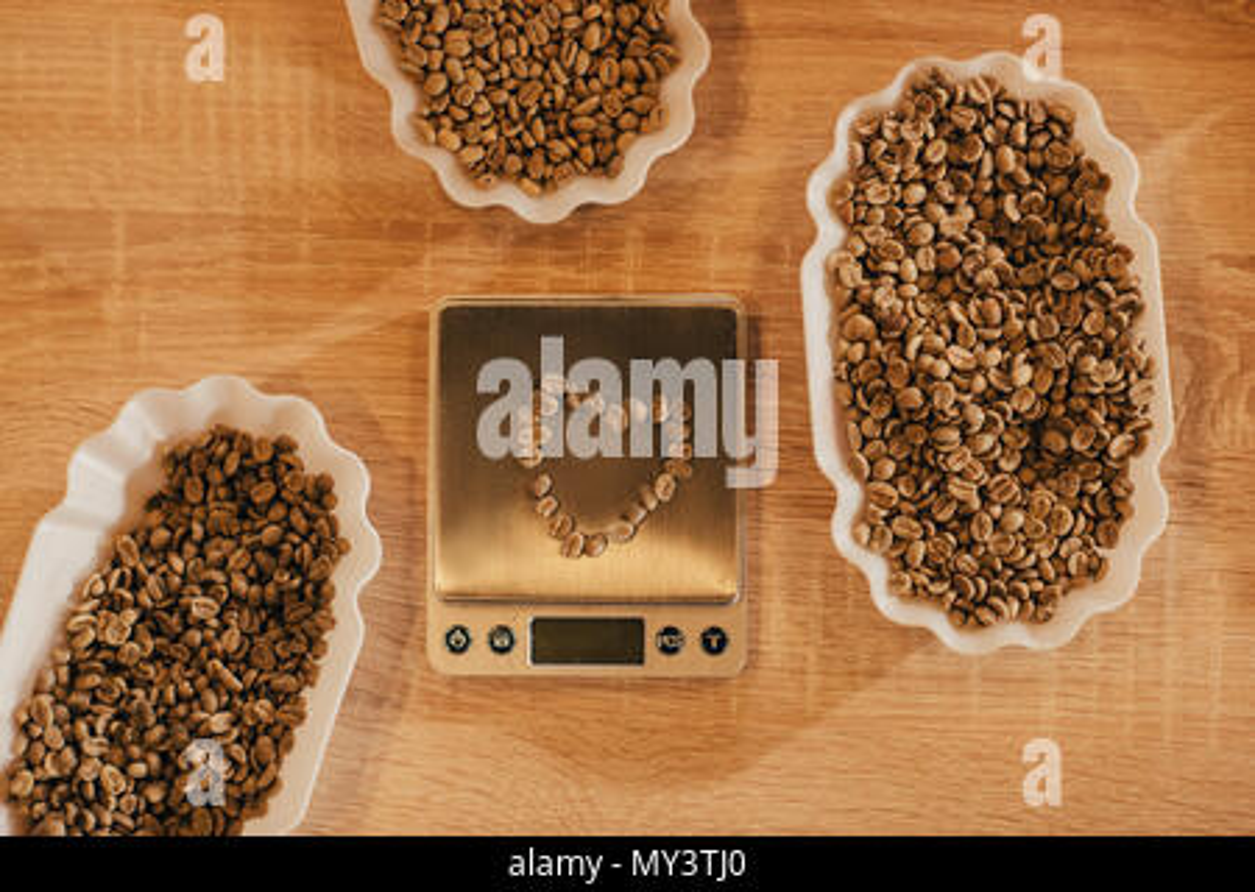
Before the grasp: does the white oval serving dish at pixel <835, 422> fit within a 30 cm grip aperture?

yep

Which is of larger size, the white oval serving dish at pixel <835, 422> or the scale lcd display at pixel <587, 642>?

the white oval serving dish

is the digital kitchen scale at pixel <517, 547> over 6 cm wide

yep

